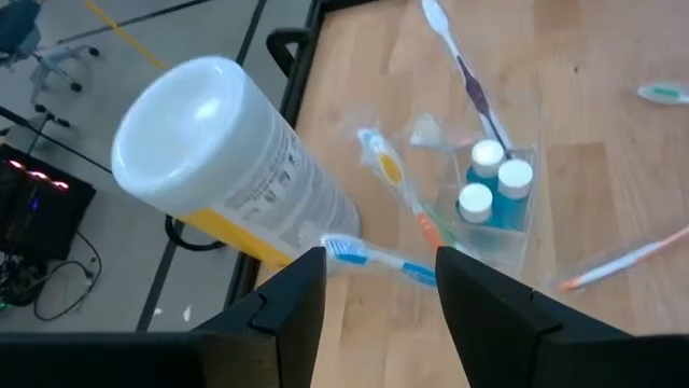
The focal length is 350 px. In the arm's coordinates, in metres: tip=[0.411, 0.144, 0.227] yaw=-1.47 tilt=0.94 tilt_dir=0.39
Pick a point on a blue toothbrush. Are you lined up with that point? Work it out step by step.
Blue toothbrush: pixel (377, 259)
Spot straight below the gripper: (458, 349)
Error right in the picture ≈ -0.028 m
Error up in the picture ≈ 0.036 m
Picture right, in the arm's axes = (cos(yaw), sin(yaw)) = (cos(-1.47), sin(-1.47)) = (0.101, -0.995)
Picture up, in the arm's axes = (-sin(yaw), cos(yaw)) = (0.995, 0.101)
Move = error right * picture right + error up * picture up = -0.028 * (0.101, -0.995) + 0.036 * (0.995, 0.101) = (0.033, 0.031) m
Goal = tip + move = (0.411, 0.144) + (0.033, 0.031) = (0.444, 0.175) m
Length of the move = sqrt(0.033^2 + 0.031^2) = 0.045 m
Lined up (within 0.02 m)? 0.045 >= 0.02, so no
